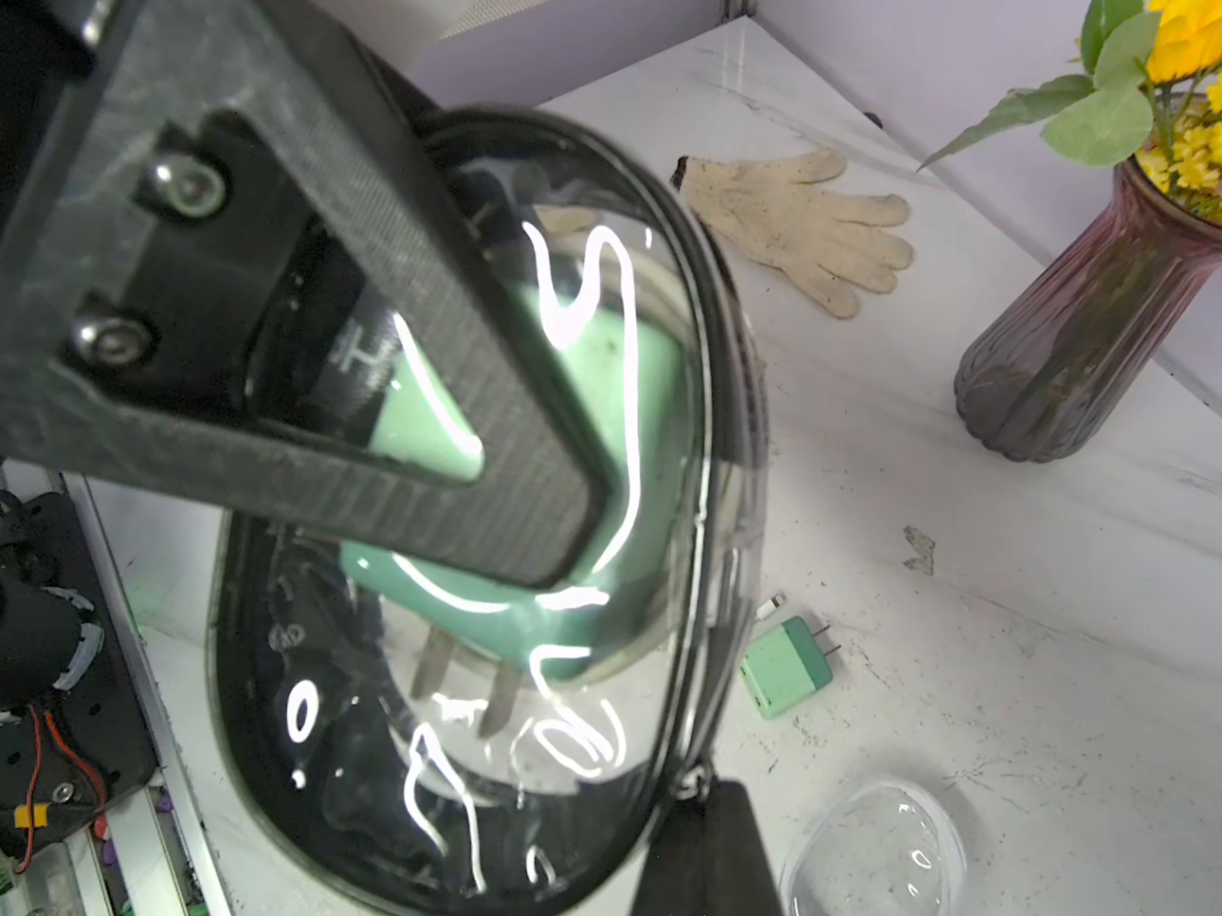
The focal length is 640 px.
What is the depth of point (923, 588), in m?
0.429
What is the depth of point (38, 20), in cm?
7.4
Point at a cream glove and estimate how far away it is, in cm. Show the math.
Location: (807, 230)
Edge pixels: (732, 163), (896, 276)
Size in pixels = √((896 - 732)² + (276 - 163)²) = 199 px
True size ≈ 17.9 cm
Depth = focal length × true size / size in pixels = 640 × 17.9 / 199 = 57.6 cm
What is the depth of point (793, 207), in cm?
57.0
